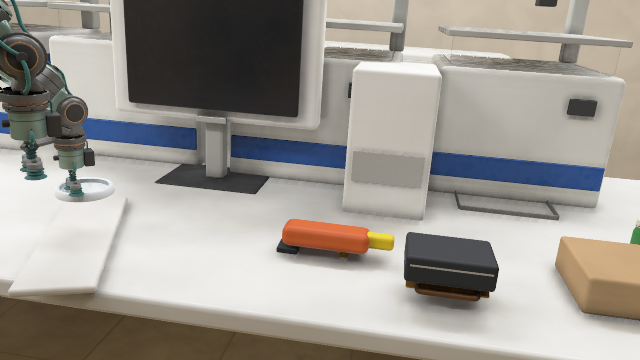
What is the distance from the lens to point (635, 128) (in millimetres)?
4219

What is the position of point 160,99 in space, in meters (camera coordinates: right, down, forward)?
(-0.508, -0.256, 1.667)

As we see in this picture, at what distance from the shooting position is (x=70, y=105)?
1.111 meters

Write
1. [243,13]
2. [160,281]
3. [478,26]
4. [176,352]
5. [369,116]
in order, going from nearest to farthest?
1. [160,281]
2. [369,116]
3. [243,13]
4. [176,352]
5. [478,26]

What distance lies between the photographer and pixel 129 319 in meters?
2.266

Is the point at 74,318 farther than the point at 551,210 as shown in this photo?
Yes

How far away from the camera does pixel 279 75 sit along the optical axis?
158.2 centimetres

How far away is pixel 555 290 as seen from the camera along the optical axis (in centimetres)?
117.0

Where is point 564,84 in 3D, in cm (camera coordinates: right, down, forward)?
(75.1, -29.3, 160.8)

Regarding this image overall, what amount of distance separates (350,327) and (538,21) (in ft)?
12.587

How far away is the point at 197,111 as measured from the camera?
168.1 centimetres

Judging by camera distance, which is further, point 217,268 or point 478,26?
point 478,26

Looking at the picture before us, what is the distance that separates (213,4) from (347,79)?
18.31 inches

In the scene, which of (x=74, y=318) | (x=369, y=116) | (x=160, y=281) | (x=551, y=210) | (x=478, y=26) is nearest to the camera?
(x=160, y=281)

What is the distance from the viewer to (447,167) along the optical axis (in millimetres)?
1737

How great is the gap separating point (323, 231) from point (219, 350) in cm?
111.6

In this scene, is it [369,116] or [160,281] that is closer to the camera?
[160,281]

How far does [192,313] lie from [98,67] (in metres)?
1.165

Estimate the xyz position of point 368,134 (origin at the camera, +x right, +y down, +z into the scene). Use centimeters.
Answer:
(13.6, -12.7, 146.7)

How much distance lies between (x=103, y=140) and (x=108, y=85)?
0.671 ft

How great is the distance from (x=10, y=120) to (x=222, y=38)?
33.78 inches

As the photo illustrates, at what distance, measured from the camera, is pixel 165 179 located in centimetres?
171.4

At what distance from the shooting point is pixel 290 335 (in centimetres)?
100.8
